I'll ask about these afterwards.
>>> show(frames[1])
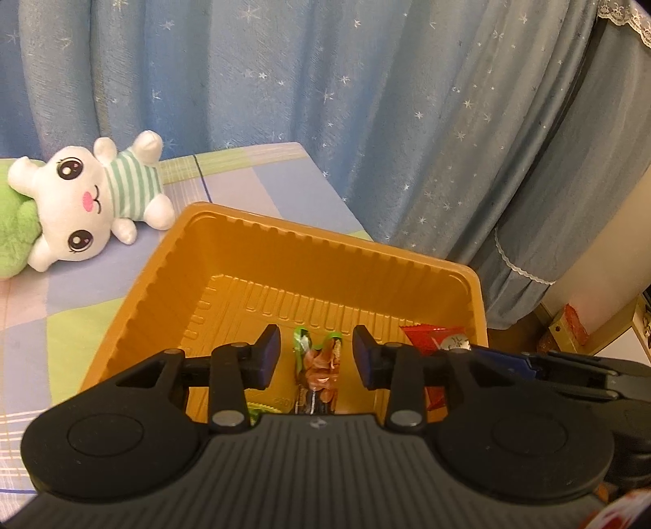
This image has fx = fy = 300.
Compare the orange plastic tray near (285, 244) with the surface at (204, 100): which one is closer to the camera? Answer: The orange plastic tray near (285, 244).
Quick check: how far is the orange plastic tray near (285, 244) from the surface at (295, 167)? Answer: Approximately 21.9 cm.
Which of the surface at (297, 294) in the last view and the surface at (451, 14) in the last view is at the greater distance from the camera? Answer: The surface at (451, 14) in the last view.
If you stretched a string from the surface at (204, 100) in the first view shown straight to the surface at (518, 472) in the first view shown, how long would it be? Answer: Approximately 55.9 cm.
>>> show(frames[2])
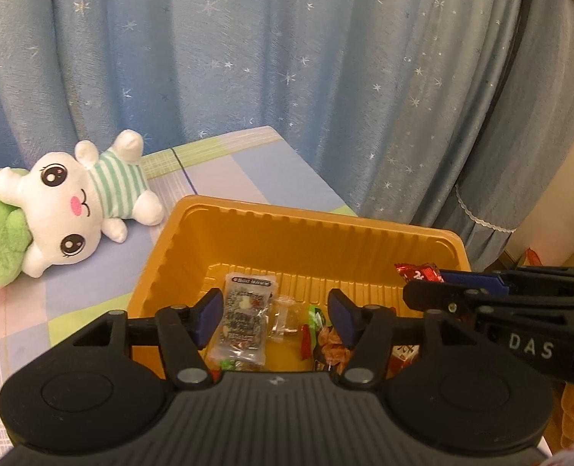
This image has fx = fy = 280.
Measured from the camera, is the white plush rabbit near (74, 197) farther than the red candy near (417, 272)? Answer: Yes.
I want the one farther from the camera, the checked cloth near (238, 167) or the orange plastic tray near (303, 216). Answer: The checked cloth.
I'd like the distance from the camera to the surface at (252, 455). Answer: Approximately 3.8 cm.
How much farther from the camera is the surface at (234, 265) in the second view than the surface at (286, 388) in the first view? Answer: 5.3 cm.
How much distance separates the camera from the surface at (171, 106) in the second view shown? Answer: Approximately 45.2 cm.
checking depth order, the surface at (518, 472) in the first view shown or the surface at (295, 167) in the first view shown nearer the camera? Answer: The surface at (518, 472) in the first view shown.
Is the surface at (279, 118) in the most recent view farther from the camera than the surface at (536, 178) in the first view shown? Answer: No.
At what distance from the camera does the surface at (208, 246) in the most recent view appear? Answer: Approximately 26.8 cm.
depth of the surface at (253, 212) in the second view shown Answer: Approximately 24.6 cm.
